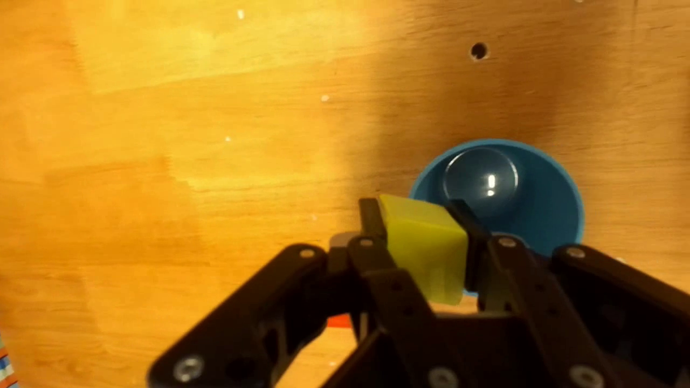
* **farther from lens, the yellow block @ [426, 248] or pixel [542, 231]:** pixel [542, 231]
* **pixel [645, 69] distance from viewpoint:** 22.5 cm
* **pixel [36, 152] distance to camera:** 37.5 cm
* **range pixel [495, 270] to the yellow block @ [426, 248]:** 3.0 cm
